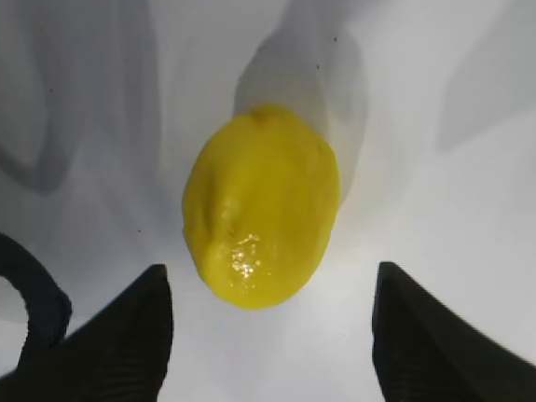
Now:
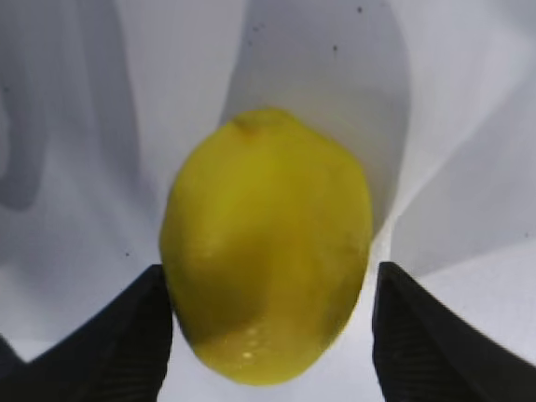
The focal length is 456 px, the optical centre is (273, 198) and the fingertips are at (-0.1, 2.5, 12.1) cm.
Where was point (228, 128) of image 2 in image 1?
[243, 117]
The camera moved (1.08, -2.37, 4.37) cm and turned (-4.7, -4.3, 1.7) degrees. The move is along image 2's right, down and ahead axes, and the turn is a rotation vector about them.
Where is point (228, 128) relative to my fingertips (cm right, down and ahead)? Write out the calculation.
Match in image 1: (243, 117)
Lens distortion: small
With the camera's turn undone = (243, 117) rotated by (4.7, 4.3, -1.7) degrees = (274, 78)
Shift in y = 78 − 128 = -50 px
Pixels from centre = 78 − 198 = -120 px
Depth = (focal length × move down − pixels from centre × move ahead) / shift = (456 × (-2.37) − (-120) × 4.37) / (-50) = (-1080.72 − (-524.4)) / (-50) = -556.32 / (-50) = 11.1 cm
Right of the camera = (x − centre x) × depth / focal length = (228 − 273) × 11.1 / 456 = -1.1 cm
Down from the camera = (y − centre y) × depth / focal length = (128 − 198) × 11.1 / 456 = -1.7 cm
Offset = (right, down, depth) − fingertips = (-1.1, -1.7, 11.1) − (-0.1, 2.5, 12.1) = (-1.0, -4.2, -1.0) cm
Between the fingers? no
